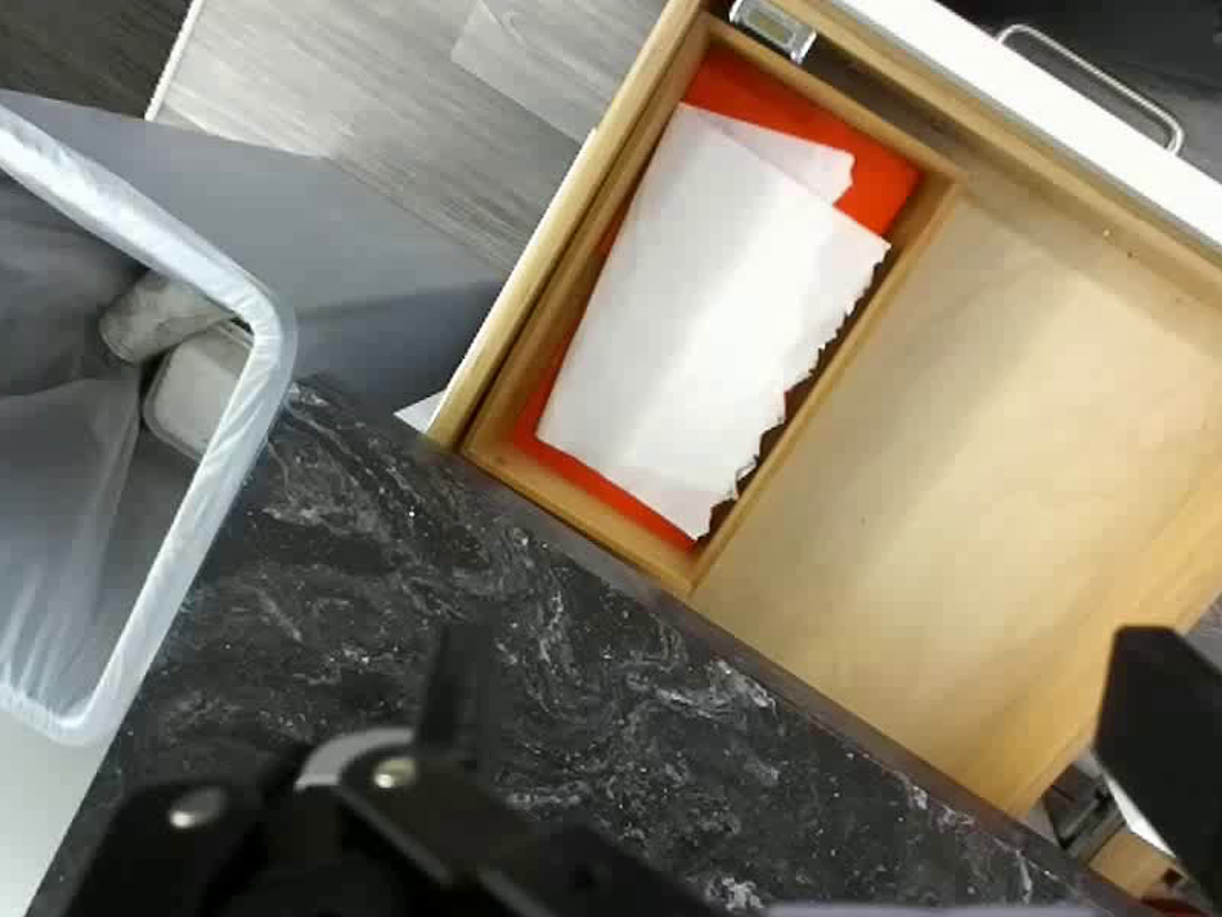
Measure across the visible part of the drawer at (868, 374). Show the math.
True size ≈ 38.2 cm
Edge pixels: (566, 182), (1216, 595)
Apparent size = √((1216 − 566)² + (595 − 182)²) = 770 px
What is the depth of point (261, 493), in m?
0.555
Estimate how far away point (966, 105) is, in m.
0.500
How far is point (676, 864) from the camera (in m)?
0.565
